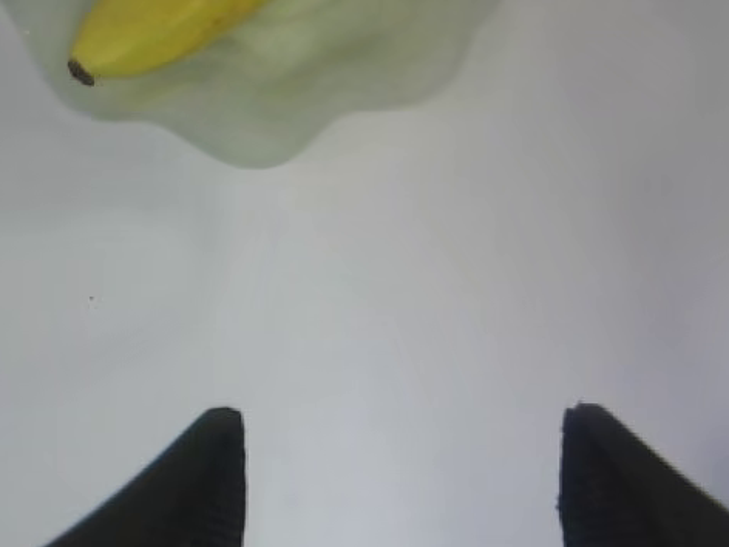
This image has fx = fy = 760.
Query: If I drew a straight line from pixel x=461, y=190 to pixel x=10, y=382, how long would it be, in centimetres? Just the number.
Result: 22.8
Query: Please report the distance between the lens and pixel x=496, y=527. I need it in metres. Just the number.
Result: 0.338
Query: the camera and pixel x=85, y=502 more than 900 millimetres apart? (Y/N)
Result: N
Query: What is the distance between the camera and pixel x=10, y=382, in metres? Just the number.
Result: 0.364
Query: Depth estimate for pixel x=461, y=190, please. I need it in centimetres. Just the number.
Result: 32.8
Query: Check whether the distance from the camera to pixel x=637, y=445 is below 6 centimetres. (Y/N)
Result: N
